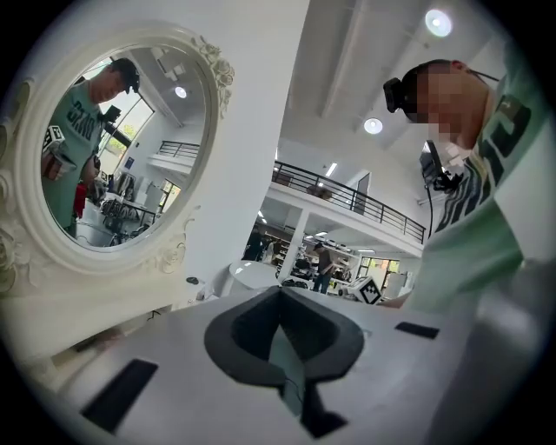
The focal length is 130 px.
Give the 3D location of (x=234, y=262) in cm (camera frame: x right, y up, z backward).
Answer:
(-53.1, -48.5, -149.2)

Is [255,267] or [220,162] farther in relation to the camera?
[255,267]

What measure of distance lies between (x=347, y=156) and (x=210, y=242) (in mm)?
5780

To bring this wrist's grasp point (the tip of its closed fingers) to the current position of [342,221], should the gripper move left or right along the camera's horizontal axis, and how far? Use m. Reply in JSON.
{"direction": "right", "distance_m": 1.976}

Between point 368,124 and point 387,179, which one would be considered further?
point 387,179

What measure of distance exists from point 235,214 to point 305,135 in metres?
5.161

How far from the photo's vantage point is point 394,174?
14.273 feet

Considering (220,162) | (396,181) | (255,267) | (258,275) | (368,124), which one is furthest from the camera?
(396,181)

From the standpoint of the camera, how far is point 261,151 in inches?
42.69

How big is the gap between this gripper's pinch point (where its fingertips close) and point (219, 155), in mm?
596

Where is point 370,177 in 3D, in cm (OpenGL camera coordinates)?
(363.8, 177.5, -443.1)

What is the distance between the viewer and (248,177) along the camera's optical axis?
1.005m

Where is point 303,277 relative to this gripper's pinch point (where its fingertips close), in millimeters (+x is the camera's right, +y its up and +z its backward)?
(721, -1548, -3496)

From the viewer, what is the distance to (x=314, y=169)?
510.0 cm

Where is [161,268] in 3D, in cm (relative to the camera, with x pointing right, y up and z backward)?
(-42.9, -17.0, -37.1)

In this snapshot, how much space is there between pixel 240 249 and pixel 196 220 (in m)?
1.159

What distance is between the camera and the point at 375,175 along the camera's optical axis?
14.578ft

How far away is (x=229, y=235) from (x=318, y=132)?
5.471 metres

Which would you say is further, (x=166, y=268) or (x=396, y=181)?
(x=396, y=181)

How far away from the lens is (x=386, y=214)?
401.9 centimetres

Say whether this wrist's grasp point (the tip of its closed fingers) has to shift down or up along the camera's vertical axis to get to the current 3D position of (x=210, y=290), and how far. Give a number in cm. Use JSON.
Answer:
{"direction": "down", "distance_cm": 28.6}

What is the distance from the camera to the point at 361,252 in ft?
17.353

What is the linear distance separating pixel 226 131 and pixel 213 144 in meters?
0.103

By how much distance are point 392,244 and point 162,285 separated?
18.090ft

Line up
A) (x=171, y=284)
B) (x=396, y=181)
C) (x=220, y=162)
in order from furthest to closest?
(x=396, y=181) > (x=220, y=162) > (x=171, y=284)

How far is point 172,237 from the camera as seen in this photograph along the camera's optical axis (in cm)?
40.1

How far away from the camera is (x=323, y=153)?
4.788m
